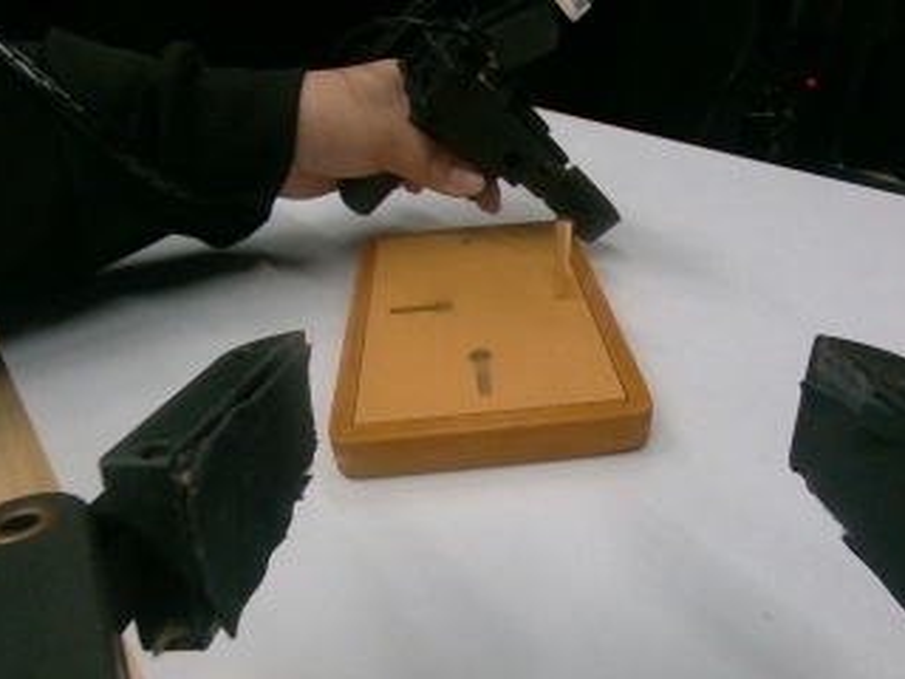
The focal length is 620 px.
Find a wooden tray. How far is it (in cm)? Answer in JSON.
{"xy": [490, 377], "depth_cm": 25.1}
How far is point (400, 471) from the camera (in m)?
0.233
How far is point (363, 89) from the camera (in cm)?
30.4
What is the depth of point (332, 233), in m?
0.416
